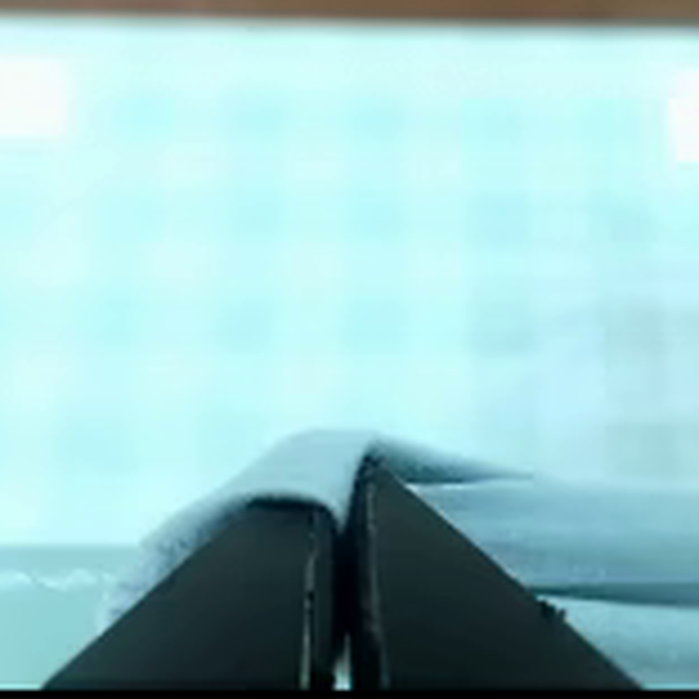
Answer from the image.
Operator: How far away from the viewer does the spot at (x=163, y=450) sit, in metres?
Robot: ~0.600 metres
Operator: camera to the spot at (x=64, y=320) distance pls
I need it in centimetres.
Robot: ~62.9 centimetres
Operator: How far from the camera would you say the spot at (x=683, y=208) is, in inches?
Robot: ~26.2 inches
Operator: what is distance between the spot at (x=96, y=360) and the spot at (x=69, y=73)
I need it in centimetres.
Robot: ~19.8 centimetres
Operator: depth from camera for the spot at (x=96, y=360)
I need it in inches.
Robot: ~24.4 inches
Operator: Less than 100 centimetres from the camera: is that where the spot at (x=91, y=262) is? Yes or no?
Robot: yes
